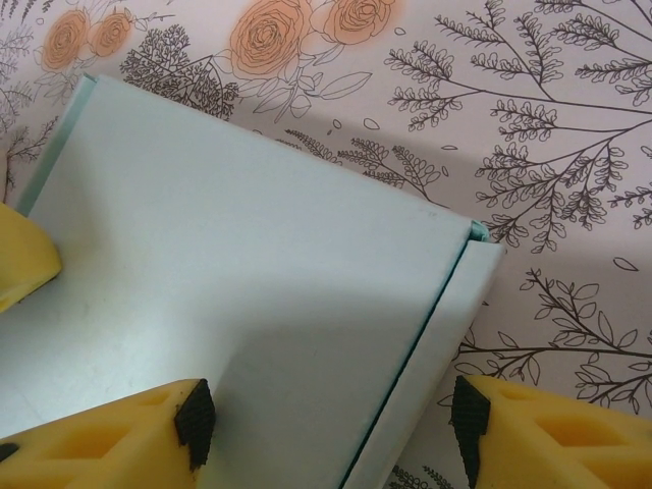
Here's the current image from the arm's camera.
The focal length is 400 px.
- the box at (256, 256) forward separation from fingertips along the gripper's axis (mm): 21
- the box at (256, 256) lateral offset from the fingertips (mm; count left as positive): +19
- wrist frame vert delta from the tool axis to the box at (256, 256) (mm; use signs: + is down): -26
